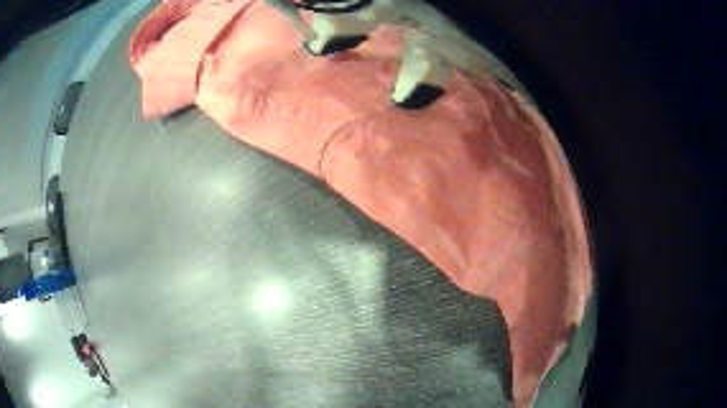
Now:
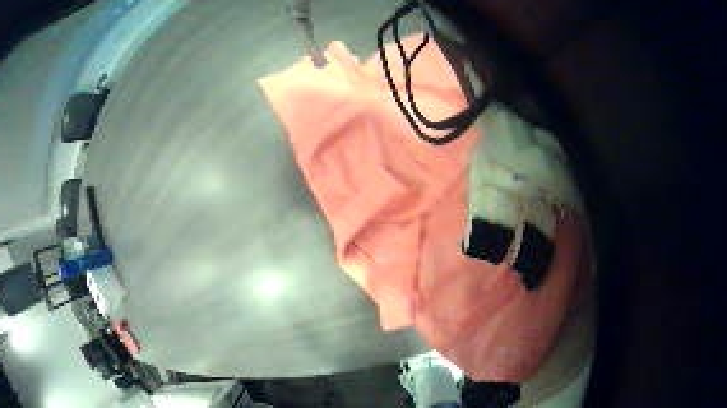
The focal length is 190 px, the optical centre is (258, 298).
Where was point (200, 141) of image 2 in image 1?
[115, 155]
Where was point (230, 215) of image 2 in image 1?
[144, 292]
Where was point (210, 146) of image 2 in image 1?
[122, 164]
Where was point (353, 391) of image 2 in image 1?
out of view
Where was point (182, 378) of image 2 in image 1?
hidden
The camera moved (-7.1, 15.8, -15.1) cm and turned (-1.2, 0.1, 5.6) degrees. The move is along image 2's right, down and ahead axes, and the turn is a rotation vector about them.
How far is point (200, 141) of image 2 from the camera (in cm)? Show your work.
Same point in image 1: (115, 155)
Lens distortion: too large to triangulate
Estimated depth ≈ 30.4 cm
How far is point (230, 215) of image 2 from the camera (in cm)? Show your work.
Same point in image 1: (144, 292)
Lens distortion: too large to triangulate
Estimated depth ≈ 33.7 cm
